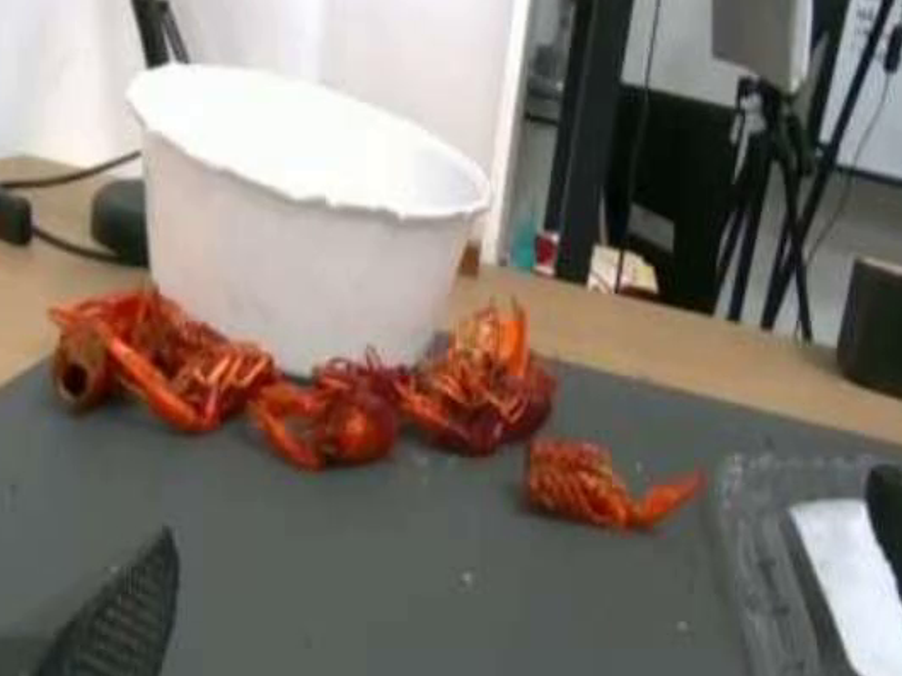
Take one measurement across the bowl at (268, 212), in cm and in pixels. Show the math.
Actual span ≈ 18.1 cm
Opposite edges: (144, 159), (450, 290)
Apparent span = sqrt((450 - 144)^2 + (290 - 159)^2) = 333 px
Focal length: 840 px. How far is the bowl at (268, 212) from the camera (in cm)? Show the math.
Depth = focal length * actual span / apparent span = 840 * 18.1 / 333 = 45.7 cm
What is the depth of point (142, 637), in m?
0.107
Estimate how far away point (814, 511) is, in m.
0.408
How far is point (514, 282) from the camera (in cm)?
79.0
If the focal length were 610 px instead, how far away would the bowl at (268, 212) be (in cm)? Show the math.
Depth = focal length * actual span / apparent span = 610 * 18.1 / 333 = 33.2 cm
